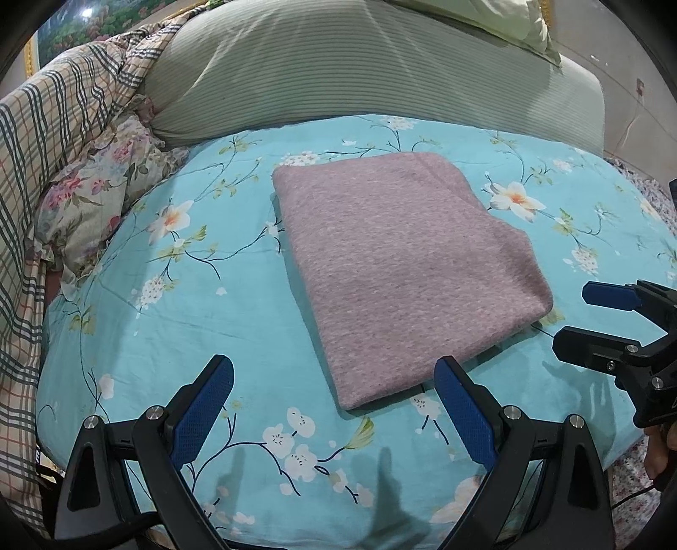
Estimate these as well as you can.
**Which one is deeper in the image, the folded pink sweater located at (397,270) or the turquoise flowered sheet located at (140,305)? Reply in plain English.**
That's the turquoise flowered sheet.

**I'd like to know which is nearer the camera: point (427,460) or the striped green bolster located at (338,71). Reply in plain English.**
Point (427,460) sits closer.

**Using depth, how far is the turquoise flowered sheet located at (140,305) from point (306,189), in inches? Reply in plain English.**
Best guess: 10.9 inches.

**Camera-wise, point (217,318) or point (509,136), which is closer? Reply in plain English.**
Point (217,318) sits closer.

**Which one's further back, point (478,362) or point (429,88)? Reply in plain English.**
It's point (429,88).

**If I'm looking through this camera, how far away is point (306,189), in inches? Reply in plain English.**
About 12.5 inches.

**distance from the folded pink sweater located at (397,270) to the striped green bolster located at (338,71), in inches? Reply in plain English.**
I'd say 19.0 inches.

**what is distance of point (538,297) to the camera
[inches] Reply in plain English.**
Approximately 8.4 inches.

